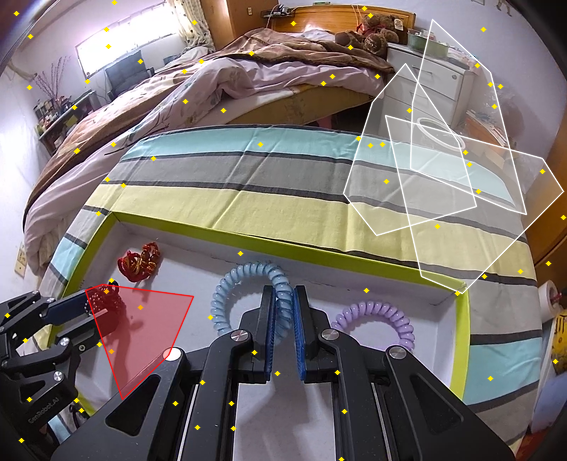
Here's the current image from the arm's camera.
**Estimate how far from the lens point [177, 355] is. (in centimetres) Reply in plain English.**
The depth of point [177, 355] is 6.4 cm.

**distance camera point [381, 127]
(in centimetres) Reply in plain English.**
The distance between the lens and point [381, 127] is 101.7 cm.

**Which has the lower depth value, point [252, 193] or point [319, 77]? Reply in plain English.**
Of point [252, 193] and point [319, 77], the camera is closer to point [252, 193].

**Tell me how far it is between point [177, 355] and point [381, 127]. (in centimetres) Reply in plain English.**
A string stretched from point [177, 355] to point [381, 127] would measure 130.5 cm.

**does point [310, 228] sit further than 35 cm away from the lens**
no

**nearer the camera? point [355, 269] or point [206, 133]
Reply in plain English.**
Comparing point [355, 269] with point [206, 133], the nearer to the camera is point [355, 269].

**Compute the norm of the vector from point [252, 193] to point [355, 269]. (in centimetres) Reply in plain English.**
The 3D distance between point [252, 193] and point [355, 269] comes to 11.5 cm.

